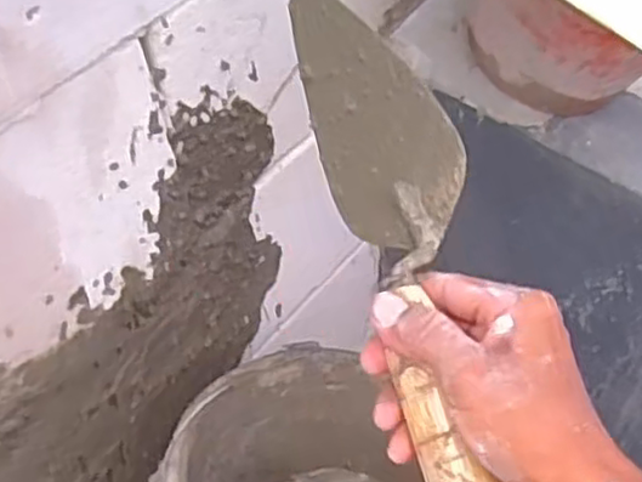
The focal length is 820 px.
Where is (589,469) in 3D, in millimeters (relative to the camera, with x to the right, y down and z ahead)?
(112, 95, 325)

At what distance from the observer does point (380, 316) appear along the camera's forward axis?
0.38 meters

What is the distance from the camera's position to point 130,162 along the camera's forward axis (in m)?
0.55

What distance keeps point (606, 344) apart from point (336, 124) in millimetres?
500

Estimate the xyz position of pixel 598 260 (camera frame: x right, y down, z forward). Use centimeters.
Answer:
(26.9, 1.9, 76.4)

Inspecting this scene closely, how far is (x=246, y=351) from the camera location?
0.80 m

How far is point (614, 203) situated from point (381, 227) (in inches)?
13.16

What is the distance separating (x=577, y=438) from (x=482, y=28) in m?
0.47

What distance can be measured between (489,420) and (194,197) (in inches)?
13.89

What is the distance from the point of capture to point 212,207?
0.65 m

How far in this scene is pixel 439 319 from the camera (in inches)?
14.22

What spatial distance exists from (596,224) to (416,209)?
0.36 meters

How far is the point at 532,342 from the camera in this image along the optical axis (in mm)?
350

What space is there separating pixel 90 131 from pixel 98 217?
0.211ft

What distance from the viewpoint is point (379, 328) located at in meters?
0.38

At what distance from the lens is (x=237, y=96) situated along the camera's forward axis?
24.06 inches

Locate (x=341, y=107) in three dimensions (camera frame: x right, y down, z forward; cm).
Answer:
(1.3, -7.5, 46.5)

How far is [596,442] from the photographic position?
331 millimetres
